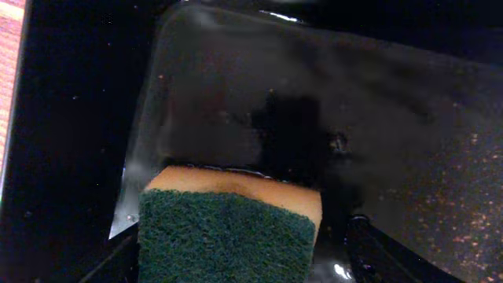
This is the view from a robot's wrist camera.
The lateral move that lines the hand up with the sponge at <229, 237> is 6 mm left.
